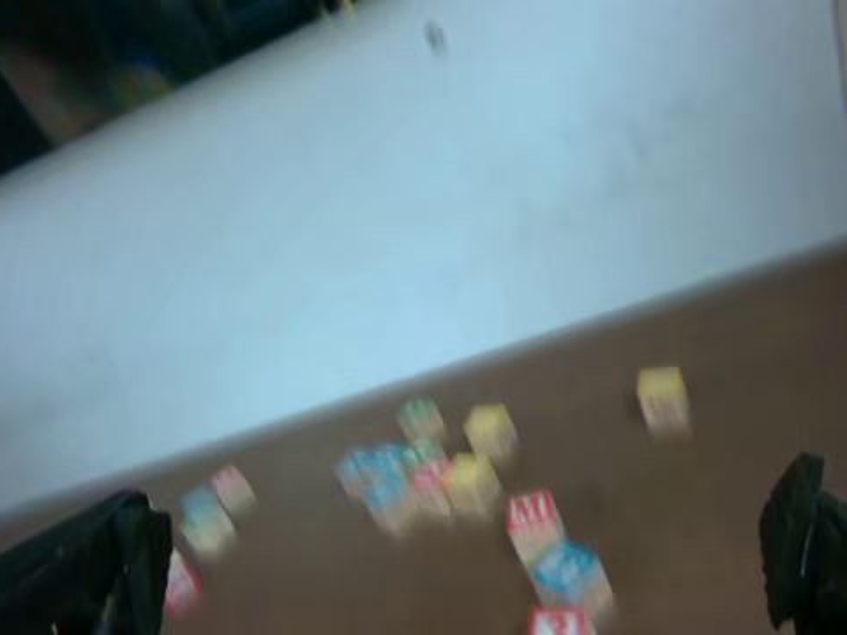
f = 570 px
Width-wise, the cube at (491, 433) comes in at 4 cm.
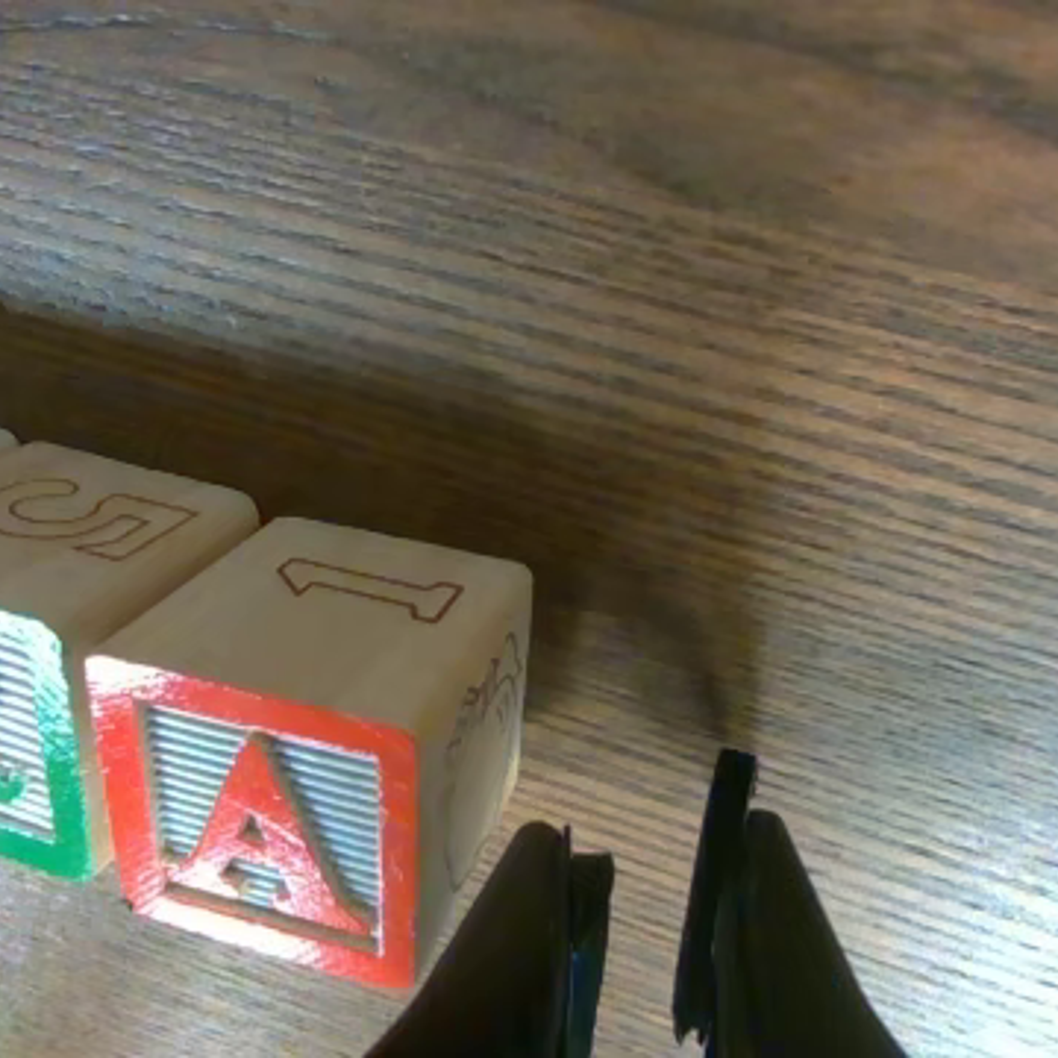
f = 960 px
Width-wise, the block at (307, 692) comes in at 4 cm.
